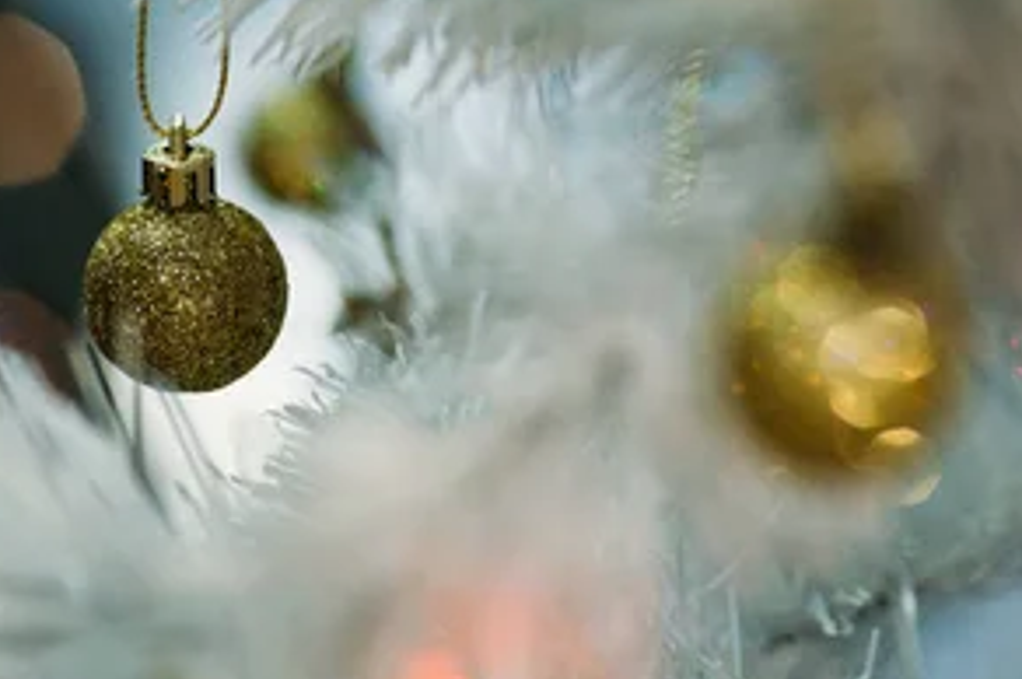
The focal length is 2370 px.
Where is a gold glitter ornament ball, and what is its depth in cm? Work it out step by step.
Location: (848, 341)
Edges: (810, 474), (897, 183)
Apparent size = √((897 - 810)² + (474 - 183)²) = 304 px
Physical size ≈ 3.6 cm
Distance = focal length × physical size / apparent size = 2370 × 3.6 / 304 = 28.1 cm
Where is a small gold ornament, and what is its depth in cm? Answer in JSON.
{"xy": [183, 243], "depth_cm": 35.9}
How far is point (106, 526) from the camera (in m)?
0.279
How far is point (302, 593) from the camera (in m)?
0.278
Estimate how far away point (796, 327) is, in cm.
27.9
